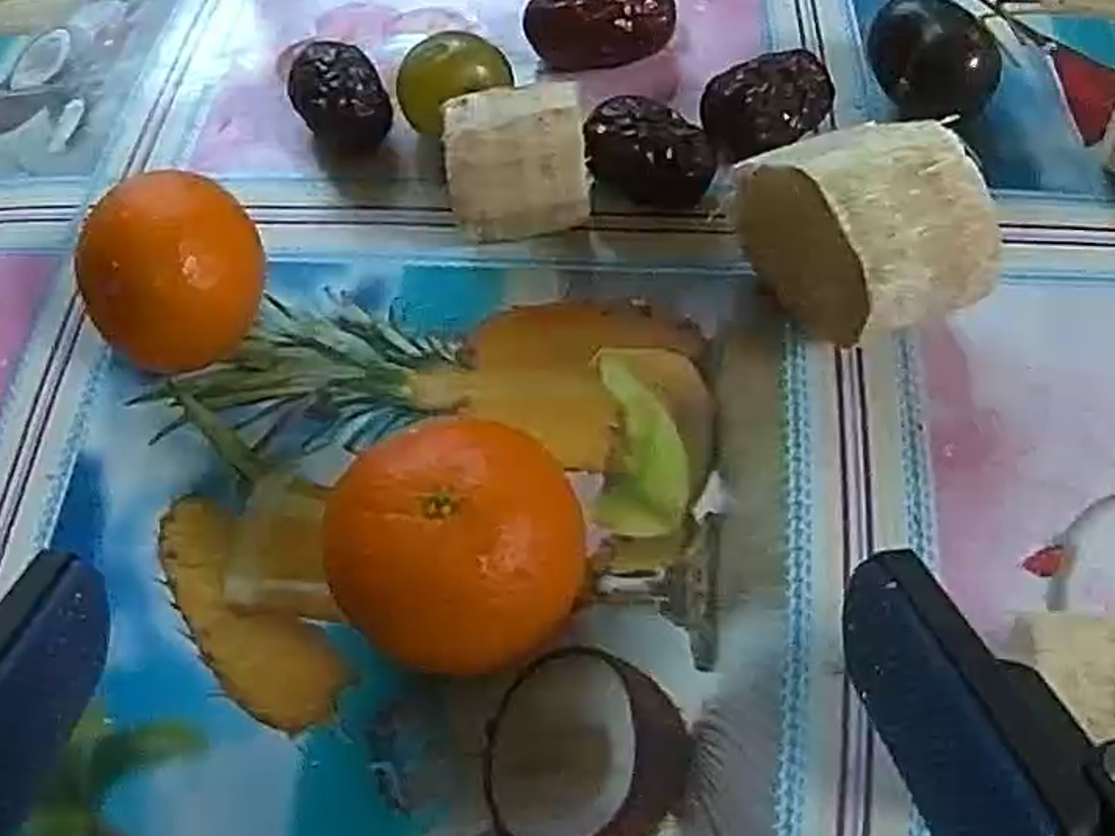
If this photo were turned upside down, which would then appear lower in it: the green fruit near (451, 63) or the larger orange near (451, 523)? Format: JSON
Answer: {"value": "the green fruit"}
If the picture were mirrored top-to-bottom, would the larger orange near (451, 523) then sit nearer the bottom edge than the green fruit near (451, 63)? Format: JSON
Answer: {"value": "no"}
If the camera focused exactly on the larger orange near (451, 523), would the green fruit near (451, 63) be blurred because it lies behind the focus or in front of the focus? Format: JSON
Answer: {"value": "behind the focus"}
